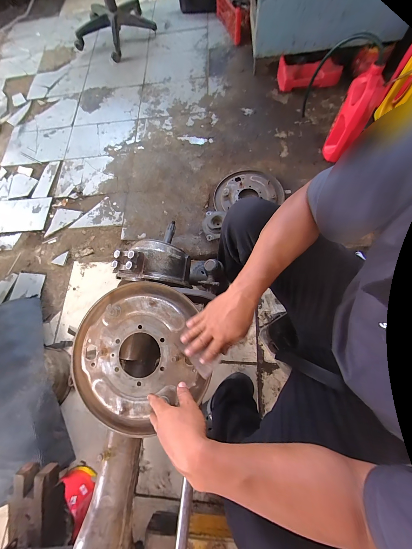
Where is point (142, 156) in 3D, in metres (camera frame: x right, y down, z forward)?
(-0.324, -0.602, 1.078)

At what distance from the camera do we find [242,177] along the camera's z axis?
0.924 meters

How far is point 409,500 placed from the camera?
201 mm

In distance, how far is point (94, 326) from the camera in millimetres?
464

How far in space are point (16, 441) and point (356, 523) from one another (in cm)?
84.3

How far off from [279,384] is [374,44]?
1.191m

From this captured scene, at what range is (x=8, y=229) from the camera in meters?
1.024

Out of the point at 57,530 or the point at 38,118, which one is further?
the point at 38,118

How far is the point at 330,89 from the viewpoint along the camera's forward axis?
33.37 inches

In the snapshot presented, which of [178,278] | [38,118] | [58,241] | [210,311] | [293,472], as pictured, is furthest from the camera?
[38,118]

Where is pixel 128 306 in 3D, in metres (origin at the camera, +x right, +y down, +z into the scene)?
(-0.170, 0.070, 0.462)

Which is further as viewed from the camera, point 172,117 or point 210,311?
point 172,117

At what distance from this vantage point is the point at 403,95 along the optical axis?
0.688 m

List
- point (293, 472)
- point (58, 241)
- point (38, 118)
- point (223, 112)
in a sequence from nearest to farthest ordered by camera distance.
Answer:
point (293, 472) < point (58, 241) < point (223, 112) < point (38, 118)

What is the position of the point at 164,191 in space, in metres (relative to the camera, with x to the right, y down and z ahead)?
(-0.198, -0.390, 0.995)

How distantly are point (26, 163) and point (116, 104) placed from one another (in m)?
0.589

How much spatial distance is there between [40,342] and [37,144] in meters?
1.115

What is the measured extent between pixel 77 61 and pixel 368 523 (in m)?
2.216

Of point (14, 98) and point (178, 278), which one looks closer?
point (178, 278)

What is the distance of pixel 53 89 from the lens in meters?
1.290

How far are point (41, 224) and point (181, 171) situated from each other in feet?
2.361

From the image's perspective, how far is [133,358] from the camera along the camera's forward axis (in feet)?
1.514

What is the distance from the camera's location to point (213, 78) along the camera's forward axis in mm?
1126
